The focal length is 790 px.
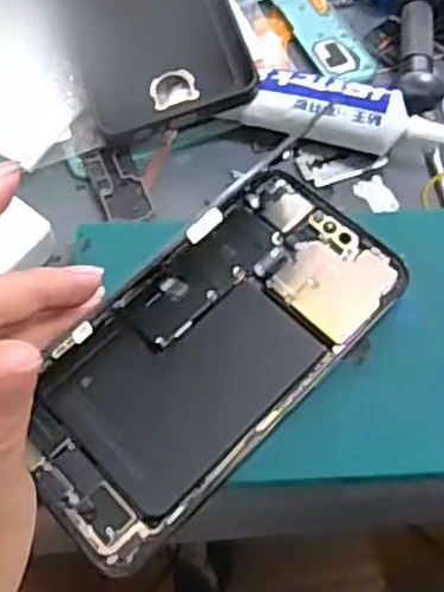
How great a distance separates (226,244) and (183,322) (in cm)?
3.7

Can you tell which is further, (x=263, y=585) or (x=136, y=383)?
(x=263, y=585)

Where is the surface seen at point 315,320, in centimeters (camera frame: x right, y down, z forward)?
(3.5, 0.8, 31.1)

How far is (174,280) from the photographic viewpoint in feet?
1.034

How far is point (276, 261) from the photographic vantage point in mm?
322

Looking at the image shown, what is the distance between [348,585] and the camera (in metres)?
0.665

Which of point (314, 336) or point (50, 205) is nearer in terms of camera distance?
point (314, 336)

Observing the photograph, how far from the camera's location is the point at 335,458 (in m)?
0.301

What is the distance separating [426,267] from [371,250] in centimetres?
2.7

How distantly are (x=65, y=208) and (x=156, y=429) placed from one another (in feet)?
0.381

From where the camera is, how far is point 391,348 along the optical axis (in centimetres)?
31.8

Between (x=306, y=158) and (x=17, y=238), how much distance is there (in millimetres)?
140

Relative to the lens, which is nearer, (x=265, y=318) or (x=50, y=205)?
(x=265, y=318)

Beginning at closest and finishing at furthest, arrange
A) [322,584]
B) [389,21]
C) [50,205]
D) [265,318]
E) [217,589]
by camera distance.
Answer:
1. [265,318]
2. [50,205]
3. [389,21]
4. [322,584]
5. [217,589]

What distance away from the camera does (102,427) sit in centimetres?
29.1

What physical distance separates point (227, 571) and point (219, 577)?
0.010m

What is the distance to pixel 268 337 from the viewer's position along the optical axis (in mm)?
308

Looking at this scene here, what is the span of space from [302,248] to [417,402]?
0.071 m

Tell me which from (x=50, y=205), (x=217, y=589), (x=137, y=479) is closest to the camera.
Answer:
(x=137, y=479)

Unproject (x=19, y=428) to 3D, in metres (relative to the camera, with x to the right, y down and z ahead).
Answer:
(-0.054, 0.035, 0.213)

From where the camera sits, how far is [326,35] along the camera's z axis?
1.318ft

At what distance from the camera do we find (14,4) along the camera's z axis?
381 millimetres

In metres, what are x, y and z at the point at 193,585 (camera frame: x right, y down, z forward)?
(-0.028, 0.258, 0.761)
